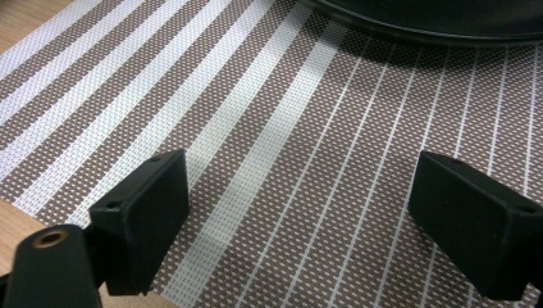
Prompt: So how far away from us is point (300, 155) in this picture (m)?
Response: 0.111

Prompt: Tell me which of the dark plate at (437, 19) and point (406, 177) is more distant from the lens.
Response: dark plate at (437, 19)

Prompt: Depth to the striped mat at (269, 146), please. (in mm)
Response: 113

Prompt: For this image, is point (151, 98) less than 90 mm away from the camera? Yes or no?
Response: no

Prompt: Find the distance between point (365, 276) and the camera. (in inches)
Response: 3.5

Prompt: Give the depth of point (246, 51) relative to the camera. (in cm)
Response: 13.9

